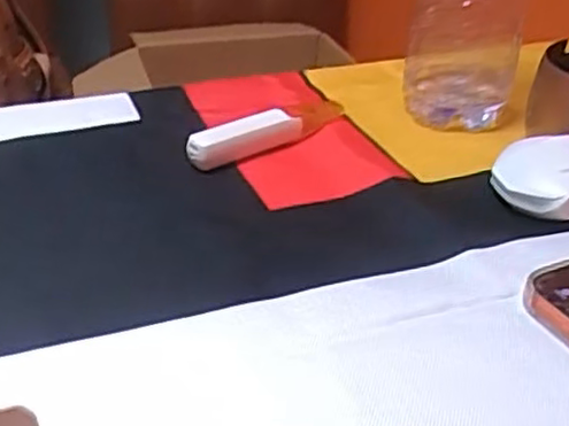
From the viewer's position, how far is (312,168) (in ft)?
1.441

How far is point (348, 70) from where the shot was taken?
56.8 centimetres

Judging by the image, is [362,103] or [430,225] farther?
[362,103]

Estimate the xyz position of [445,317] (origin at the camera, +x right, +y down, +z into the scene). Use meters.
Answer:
(0.067, 0.044, 0.337)

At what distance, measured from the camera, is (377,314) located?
1.112ft

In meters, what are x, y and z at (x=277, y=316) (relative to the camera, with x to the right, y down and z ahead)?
(-0.003, 0.044, 0.337)

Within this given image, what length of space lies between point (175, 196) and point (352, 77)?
0.630 ft

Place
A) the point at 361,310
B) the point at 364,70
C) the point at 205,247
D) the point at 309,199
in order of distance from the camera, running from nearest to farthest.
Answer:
1. the point at 361,310
2. the point at 205,247
3. the point at 309,199
4. the point at 364,70

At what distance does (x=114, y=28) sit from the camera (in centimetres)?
135.9

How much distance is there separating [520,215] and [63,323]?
225mm

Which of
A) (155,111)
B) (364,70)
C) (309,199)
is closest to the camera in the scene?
(309,199)

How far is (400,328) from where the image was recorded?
13.01 inches

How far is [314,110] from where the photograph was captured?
48.2 cm

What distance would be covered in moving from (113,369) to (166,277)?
0.061 meters

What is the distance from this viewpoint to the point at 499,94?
495mm

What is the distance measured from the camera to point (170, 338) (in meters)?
0.321

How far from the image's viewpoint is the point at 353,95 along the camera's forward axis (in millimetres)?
533

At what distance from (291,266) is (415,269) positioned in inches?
2.25

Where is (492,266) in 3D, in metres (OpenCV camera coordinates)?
(0.095, 0.025, 0.368)

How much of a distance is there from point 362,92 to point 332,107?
2.19 inches

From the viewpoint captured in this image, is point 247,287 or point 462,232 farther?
point 462,232

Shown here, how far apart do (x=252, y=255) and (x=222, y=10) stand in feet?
3.344

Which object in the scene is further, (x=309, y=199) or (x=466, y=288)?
(x=309, y=199)
